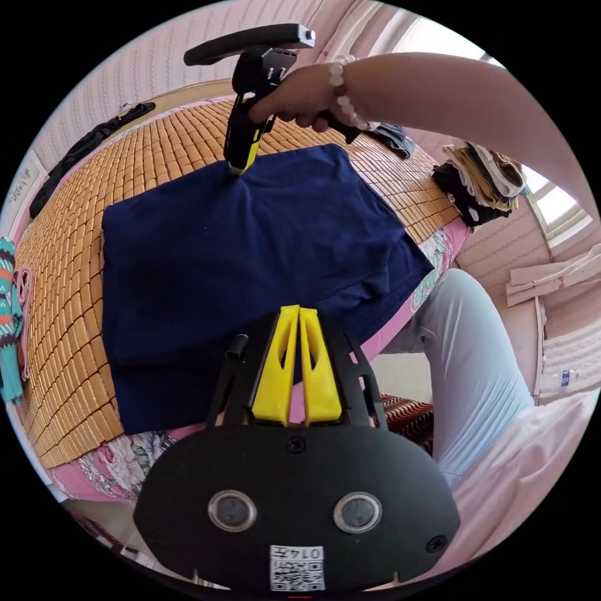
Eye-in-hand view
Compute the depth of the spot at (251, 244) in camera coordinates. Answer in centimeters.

About 23.1 cm

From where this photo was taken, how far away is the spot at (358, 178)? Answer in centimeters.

About 29.8 cm

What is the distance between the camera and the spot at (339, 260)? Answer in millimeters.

About 258 mm

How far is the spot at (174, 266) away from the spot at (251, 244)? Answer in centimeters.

About 10.8 cm

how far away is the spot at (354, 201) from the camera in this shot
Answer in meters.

About 0.289 m

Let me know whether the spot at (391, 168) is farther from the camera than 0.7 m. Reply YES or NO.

NO

